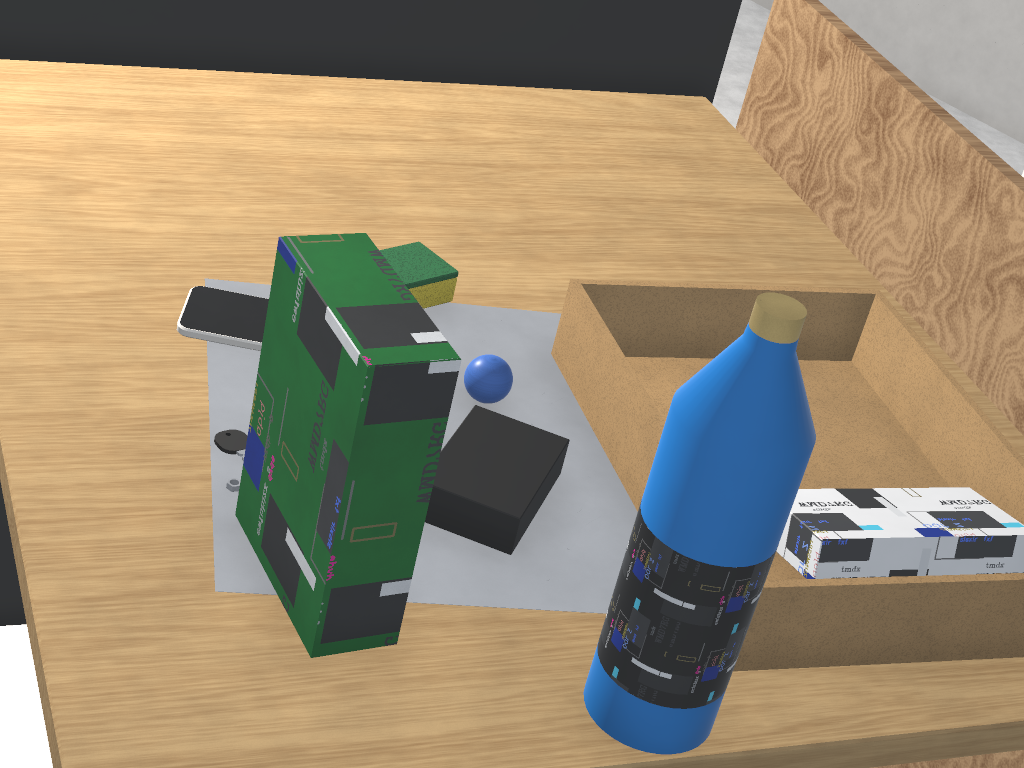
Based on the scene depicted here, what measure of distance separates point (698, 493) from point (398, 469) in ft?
0.606

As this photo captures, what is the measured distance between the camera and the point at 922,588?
1.237 meters

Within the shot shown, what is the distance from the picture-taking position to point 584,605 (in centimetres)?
125.6

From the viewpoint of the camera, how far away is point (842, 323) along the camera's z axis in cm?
160.4

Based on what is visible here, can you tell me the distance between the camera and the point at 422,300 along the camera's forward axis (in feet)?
5.079

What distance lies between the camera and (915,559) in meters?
1.310

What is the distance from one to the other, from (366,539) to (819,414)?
56.2 cm

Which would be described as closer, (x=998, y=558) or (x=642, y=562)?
(x=642, y=562)

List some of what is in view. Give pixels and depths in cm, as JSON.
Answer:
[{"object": "box", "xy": [899, 533], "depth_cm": 130.6}]

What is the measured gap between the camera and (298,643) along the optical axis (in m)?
1.162

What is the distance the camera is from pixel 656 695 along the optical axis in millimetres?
1119

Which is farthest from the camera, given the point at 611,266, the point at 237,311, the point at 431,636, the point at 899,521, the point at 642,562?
the point at 611,266

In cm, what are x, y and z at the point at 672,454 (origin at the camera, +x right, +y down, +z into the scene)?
(9.4, 4.1, 105.1)

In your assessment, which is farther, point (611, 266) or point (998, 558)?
point (611, 266)

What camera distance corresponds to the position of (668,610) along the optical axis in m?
1.086

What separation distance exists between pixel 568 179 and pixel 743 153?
0.256m

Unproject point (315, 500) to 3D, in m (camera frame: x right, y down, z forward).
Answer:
(-0.123, 0.073, 1.122)

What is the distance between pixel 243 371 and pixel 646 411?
1.058 feet
